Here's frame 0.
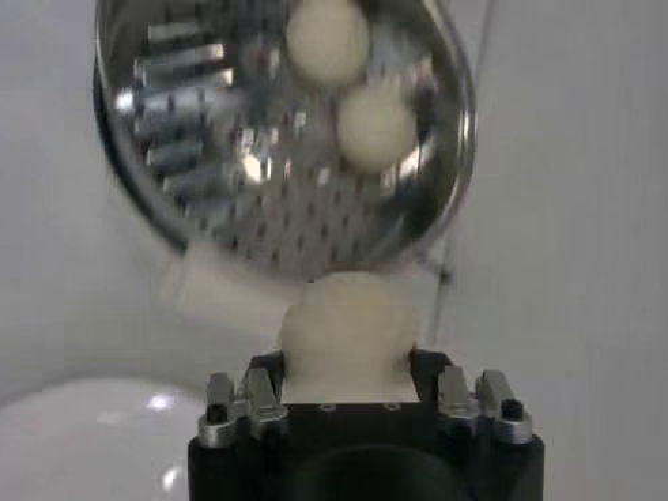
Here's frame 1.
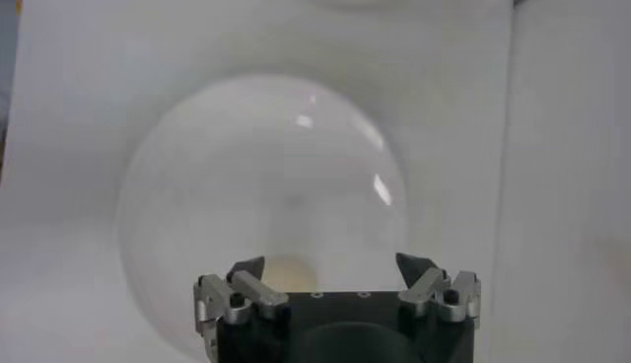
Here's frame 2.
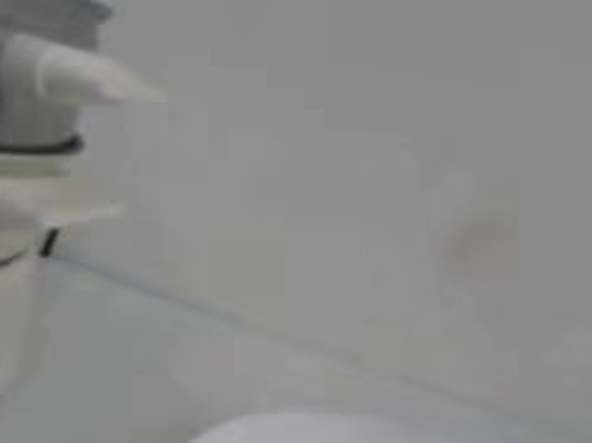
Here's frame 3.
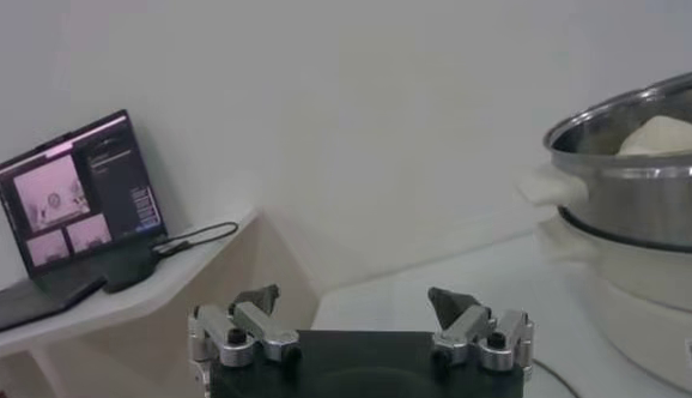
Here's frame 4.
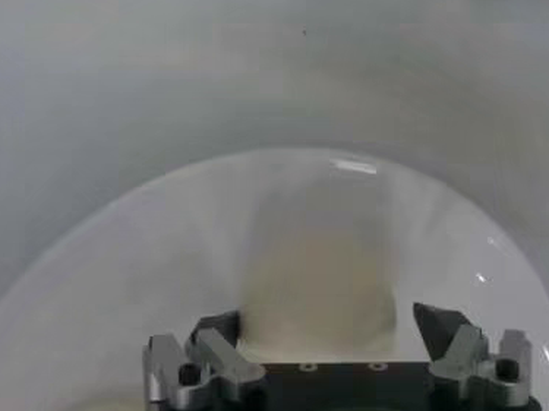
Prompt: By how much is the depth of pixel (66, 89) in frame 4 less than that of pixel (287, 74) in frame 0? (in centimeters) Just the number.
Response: 16.1

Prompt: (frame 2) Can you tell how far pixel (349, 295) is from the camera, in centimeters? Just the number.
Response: 70.6

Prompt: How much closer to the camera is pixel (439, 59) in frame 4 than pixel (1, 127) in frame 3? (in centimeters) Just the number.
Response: 52.0

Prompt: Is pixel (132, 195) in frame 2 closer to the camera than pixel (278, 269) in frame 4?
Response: nope

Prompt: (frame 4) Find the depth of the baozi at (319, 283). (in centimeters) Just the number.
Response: 23.8

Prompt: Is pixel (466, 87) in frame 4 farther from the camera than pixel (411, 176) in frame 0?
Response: nope

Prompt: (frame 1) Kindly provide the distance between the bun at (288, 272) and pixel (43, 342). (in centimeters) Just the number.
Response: 23.4

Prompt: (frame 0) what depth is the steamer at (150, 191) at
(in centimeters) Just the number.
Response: 31.2

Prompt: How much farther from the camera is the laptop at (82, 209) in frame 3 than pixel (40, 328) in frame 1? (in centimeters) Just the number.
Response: 46.2

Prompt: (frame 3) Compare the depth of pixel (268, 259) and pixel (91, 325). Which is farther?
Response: pixel (268, 259)

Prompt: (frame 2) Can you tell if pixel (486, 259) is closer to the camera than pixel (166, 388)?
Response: nope

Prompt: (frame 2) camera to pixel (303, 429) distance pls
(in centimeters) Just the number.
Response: 48.1

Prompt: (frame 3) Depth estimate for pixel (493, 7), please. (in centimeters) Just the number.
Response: 60.6

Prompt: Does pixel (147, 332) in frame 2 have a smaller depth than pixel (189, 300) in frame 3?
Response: yep

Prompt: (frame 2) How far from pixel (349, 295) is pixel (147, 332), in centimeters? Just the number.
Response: 18.2

